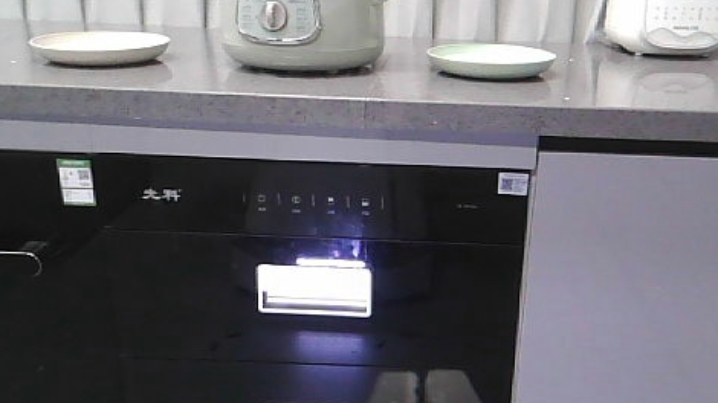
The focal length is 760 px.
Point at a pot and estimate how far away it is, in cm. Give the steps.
Pixel: (283, 22)
Edge pixels: (221, 19), (383, 22)
Apparent size = √((383 − 221)² + (22 − 19)²) = 162 px
Real size ≈ 23.2 cm
Distance = focal length × real size / apparent size = 760 × 23.2 / 162 = 108.8 cm
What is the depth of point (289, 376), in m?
1.179
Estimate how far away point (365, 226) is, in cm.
107.5
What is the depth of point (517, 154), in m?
1.023
